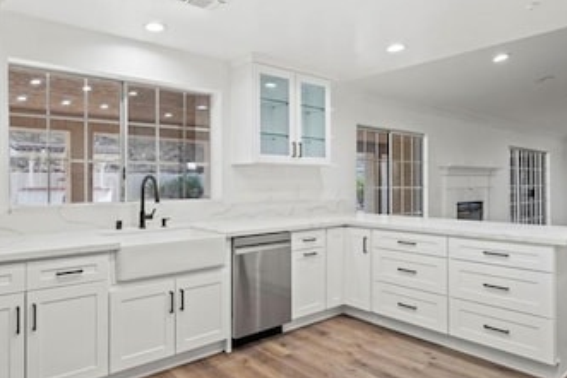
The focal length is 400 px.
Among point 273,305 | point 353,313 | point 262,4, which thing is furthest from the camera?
point 353,313

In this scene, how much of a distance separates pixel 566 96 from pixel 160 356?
25.6ft

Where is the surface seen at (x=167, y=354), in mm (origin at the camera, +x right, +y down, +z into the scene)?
(-802, 1102, 2538)

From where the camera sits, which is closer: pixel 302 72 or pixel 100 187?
pixel 100 187

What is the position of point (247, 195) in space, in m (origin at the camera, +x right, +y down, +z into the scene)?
(-0.42, 0.07, 3.94)

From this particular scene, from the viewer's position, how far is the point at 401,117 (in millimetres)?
6100

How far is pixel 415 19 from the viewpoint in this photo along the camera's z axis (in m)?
3.23

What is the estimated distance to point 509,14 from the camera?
127 inches

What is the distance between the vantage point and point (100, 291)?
2189 millimetres

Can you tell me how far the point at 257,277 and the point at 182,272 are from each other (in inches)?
27.7

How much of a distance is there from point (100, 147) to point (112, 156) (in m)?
0.12

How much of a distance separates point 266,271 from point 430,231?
4.32ft

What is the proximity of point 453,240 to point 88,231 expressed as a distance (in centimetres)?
274

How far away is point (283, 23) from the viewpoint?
121 inches

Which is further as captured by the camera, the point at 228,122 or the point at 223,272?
the point at 228,122

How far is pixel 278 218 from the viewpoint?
411 cm

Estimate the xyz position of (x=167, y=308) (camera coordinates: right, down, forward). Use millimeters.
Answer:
(-802, 796, 2535)

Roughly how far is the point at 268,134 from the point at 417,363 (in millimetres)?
2188

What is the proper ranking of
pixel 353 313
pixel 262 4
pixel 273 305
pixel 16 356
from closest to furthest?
pixel 16 356, pixel 262 4, pixel 273 305, pixel 353 313

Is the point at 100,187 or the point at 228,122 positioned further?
the point at 228,122

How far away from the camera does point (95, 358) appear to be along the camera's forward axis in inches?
85.2

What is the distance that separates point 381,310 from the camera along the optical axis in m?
3.72

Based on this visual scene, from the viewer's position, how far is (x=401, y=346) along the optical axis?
11.0 feet
